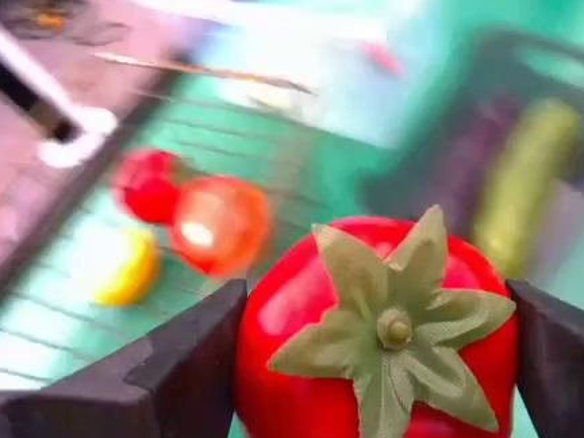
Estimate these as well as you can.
### Is the surface at column 426, row 53 out past 800 millimeters from the camera? True or false?
False

### Please tell me the depth of the surface at column 181, row 319 as seen from the camera. (Unit: mm) No need to be exact. Number only.
85

### How far from the camera would you say the surface at column 54, row 42 is in mm? No need to be exact. Number only.
2357

